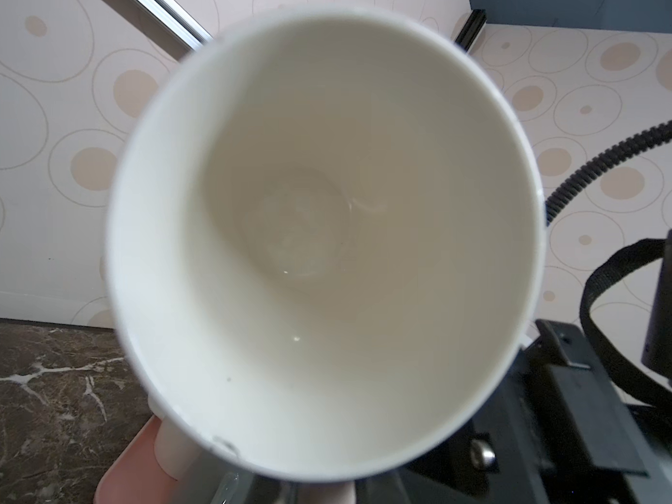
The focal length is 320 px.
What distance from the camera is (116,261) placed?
57mm

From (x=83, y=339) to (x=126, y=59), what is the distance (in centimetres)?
36.3

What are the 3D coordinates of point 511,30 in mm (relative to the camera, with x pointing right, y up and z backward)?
(417, 496, -772)

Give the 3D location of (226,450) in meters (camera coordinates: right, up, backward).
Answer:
(-0.021, -0.035, -0.062)

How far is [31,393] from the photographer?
34.3 centimetres

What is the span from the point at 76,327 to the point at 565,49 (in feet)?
3.386

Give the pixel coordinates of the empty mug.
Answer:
(323, 250)

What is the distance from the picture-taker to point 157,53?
40.9 cm

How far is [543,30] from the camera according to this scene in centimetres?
72.9

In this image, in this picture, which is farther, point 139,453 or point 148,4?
point 148,4

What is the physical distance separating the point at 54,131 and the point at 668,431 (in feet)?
1.870

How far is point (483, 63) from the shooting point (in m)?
0.790

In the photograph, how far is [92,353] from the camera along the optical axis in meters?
0.441

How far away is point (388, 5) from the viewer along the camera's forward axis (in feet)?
2.038

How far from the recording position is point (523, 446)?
0.078 m

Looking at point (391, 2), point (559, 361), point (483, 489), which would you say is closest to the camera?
point (483, 489)

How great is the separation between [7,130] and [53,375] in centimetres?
27.3

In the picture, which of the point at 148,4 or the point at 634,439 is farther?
the point at 148,4
